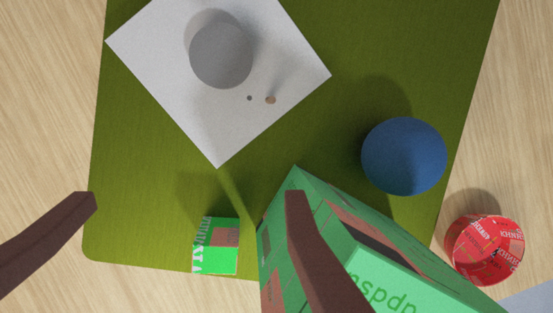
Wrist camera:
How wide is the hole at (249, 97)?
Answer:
0.4 cm
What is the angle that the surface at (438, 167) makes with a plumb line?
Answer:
64 degrees
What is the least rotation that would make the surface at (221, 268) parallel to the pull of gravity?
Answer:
90 degrees
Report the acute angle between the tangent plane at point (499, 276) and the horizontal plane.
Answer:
74 degrees
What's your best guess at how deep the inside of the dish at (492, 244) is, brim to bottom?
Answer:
2.0 cm
